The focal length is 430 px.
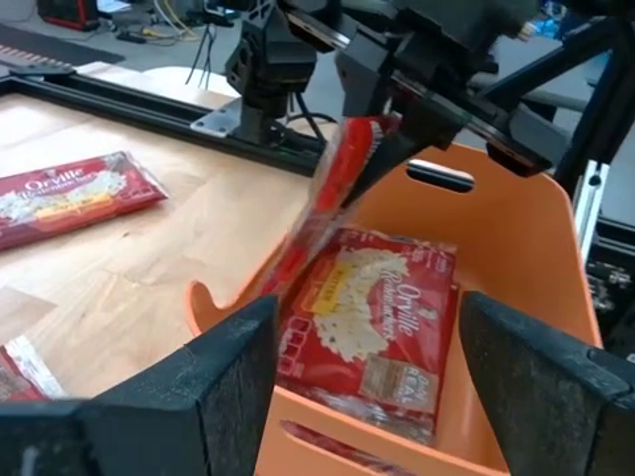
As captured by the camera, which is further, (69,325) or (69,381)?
(69,325)

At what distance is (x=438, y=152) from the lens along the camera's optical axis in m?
0.361

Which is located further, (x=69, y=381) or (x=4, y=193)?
(x=4, y=193)

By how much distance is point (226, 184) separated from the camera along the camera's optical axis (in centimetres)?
48.7

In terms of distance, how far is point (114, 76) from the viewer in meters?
0.677

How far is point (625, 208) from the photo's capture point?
2364mm

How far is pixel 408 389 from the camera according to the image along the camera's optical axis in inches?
9.87

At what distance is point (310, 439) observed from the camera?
0.627 feet

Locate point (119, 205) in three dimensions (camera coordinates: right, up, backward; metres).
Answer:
(-0.186, 0.030, -0.409)

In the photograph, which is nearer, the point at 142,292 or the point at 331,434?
the point at 331,434

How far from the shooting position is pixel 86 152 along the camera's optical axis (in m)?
0.506

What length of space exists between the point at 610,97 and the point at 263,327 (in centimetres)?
41.6

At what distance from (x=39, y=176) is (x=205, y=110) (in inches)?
9.24

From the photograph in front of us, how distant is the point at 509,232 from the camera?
13.91 inches

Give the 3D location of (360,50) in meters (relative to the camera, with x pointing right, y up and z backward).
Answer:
(0.023, 0.100, -0.229)

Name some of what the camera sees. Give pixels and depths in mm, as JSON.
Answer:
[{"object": "basket wall", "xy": [528, 251], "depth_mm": 329}]

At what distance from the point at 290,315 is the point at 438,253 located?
0.446 feet

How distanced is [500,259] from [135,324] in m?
0.296
